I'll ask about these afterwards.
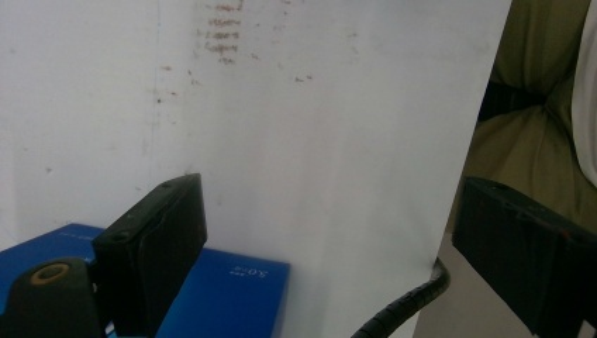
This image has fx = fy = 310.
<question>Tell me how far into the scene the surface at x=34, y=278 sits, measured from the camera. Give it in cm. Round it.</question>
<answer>6 centimetres</answer>
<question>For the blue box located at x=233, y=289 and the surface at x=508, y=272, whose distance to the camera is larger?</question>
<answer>the blue box located at x=233, y=289</answer>
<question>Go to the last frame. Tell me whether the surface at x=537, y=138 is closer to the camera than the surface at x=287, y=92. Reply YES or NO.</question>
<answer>NO</answer>
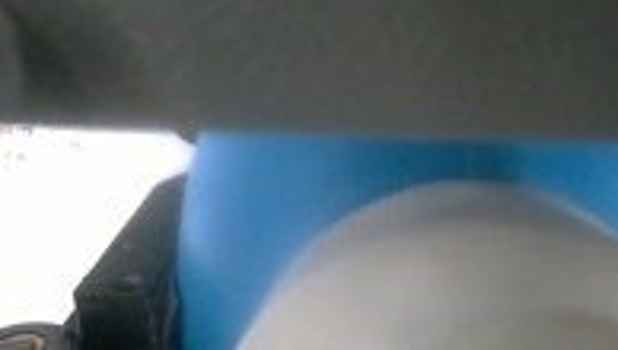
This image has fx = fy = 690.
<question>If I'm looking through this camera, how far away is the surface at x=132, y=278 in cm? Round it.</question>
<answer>8 centimetres</answer>
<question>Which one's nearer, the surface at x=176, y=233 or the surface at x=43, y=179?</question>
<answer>the surface at x=176, y=233</answer>
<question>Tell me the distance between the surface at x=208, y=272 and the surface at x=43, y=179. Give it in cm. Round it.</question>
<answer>24 centimetres</answer>
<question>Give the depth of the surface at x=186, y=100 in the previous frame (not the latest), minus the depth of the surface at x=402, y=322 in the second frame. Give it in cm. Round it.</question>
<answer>24 centimetres</answer>
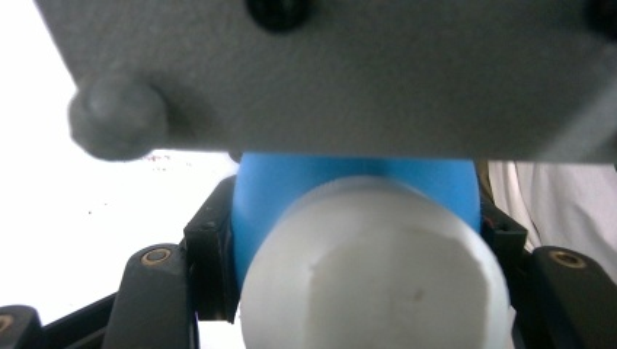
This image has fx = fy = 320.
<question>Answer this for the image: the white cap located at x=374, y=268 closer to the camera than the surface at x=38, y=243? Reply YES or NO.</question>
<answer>YES</answer>
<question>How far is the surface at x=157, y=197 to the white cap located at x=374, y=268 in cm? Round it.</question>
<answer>28 centimetres</answer>
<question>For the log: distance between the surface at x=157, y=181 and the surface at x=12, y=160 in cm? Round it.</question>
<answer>13 centimetres</answer>
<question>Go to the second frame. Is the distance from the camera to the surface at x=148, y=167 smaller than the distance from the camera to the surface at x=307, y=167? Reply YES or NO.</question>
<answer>NO</answer>
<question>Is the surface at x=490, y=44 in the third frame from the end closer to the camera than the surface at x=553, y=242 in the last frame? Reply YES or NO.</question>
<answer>YES</answer>
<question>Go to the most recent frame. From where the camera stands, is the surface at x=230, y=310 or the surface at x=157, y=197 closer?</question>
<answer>the surface at x=230, y=310</answer>
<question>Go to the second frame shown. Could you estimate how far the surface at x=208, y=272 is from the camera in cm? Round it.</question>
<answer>8 centimetres</answer>
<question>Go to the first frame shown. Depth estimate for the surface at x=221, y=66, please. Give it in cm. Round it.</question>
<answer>28 centimetres</answer>
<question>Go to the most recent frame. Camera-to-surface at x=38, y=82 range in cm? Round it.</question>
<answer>27 centimetres</answer>
